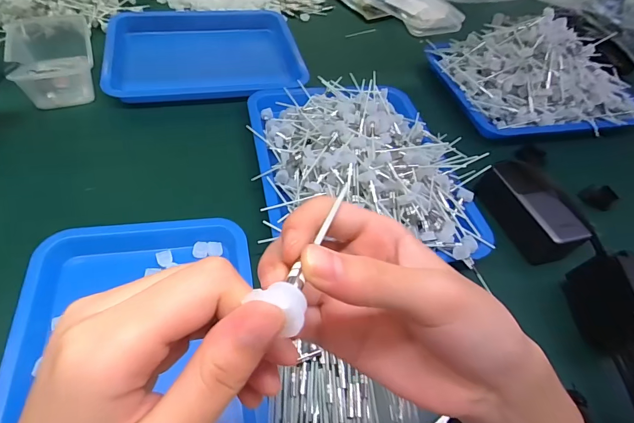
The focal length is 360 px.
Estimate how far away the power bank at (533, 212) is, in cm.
46.3
